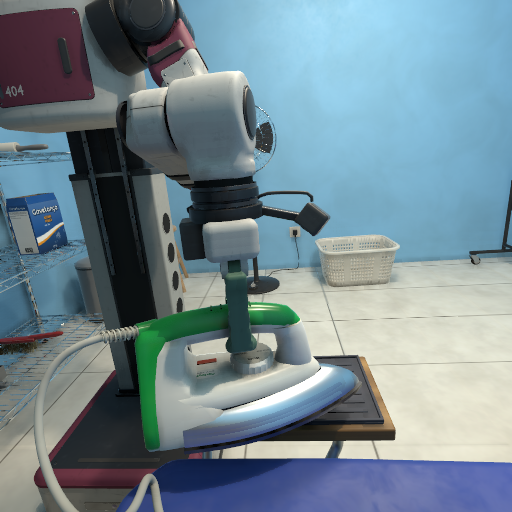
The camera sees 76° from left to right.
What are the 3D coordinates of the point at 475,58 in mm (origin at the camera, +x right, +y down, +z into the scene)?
(1441, -1296, 2144)

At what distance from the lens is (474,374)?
128.3cm

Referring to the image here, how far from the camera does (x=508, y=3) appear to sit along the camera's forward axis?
204.7 cm

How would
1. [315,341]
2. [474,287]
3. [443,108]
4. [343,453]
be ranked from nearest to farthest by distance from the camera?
[343,453], [315,341], [474,287], [443,108]

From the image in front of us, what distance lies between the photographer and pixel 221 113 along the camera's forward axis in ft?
0.835

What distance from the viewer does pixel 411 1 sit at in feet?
6.812

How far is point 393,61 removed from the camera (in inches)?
85.81

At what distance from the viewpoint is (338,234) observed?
8.351 feet

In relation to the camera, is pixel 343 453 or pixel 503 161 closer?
pixel 343 453

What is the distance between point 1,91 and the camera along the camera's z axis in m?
0.574

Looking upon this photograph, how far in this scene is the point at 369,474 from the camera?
336 millimetres

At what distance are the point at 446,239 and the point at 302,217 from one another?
2624 mm

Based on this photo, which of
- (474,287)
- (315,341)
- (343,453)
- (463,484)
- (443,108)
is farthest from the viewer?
(443,108)

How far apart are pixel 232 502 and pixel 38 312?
1.827 metres

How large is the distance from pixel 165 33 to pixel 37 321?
1.674 m

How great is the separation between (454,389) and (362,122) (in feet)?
5.910

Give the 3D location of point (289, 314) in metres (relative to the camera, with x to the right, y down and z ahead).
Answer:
(0.035, 0.061, 0.341)

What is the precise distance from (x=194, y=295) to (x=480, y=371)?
64.78 inches

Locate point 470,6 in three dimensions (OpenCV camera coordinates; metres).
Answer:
(1.355, -1.576, 2.064)

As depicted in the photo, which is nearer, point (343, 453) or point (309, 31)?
point (343, 453)

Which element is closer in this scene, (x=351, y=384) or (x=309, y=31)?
(x=351, y=384)

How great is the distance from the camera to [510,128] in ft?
7.385

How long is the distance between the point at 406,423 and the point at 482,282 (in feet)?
4.755
